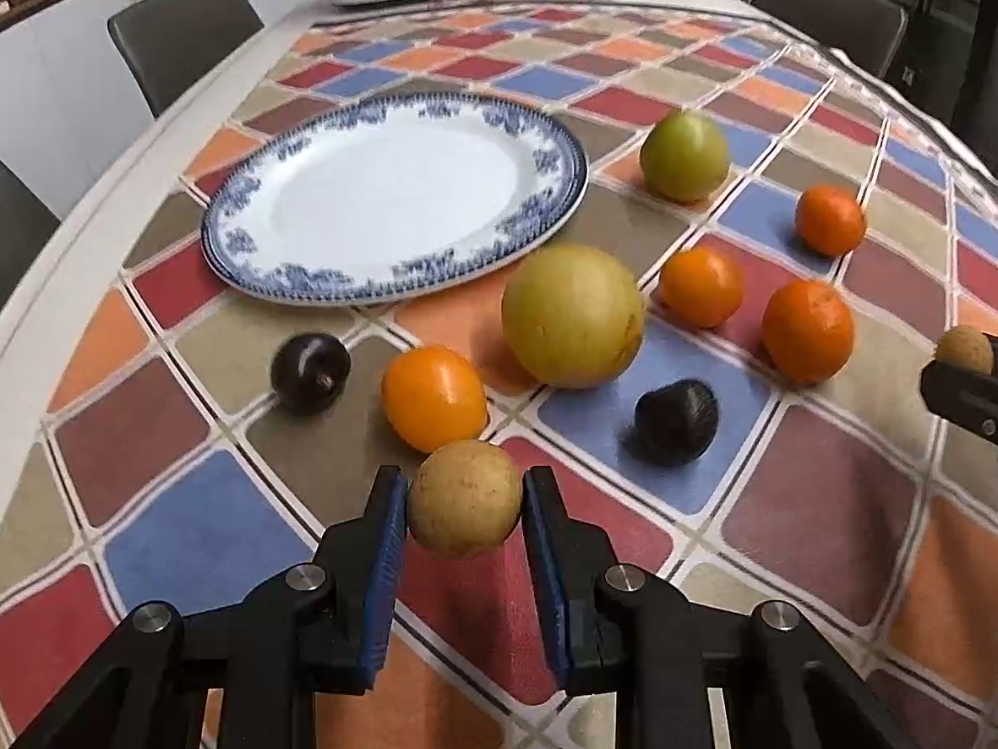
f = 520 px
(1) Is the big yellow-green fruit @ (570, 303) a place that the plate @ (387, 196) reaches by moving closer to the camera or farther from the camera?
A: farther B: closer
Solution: B
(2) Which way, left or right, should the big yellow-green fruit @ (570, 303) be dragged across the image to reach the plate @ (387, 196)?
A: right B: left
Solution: B
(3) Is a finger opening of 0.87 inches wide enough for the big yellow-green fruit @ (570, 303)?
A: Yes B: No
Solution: B
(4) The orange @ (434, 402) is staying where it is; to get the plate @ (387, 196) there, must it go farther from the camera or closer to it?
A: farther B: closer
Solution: B
